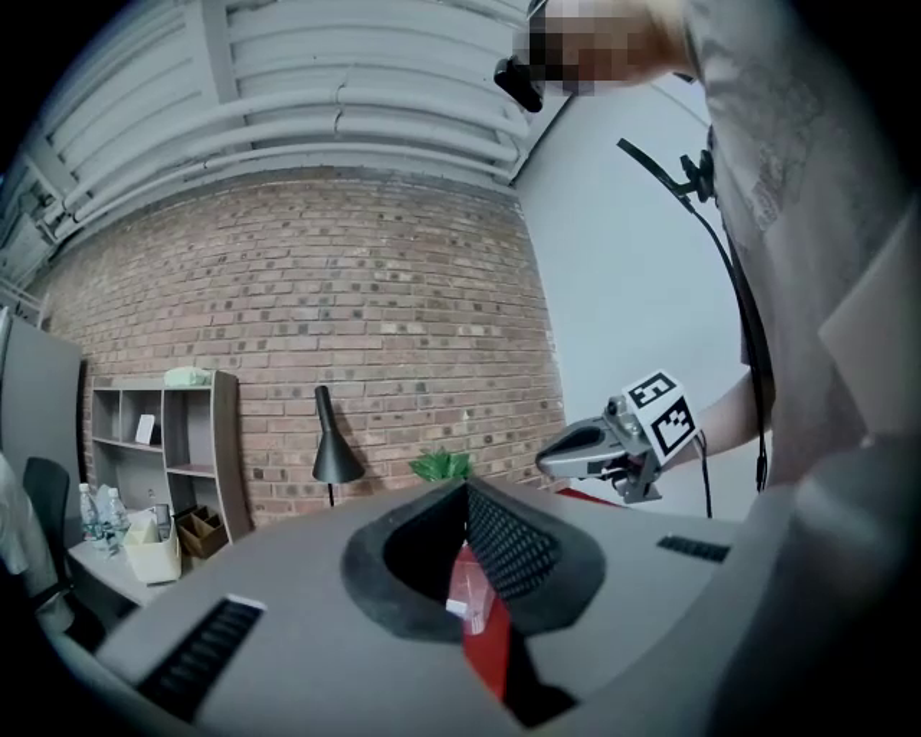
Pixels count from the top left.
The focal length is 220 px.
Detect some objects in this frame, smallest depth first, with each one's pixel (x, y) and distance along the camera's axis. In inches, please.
black lamp: [336, 462], 19.8 in
green plant: [441, 464], 26.7 in

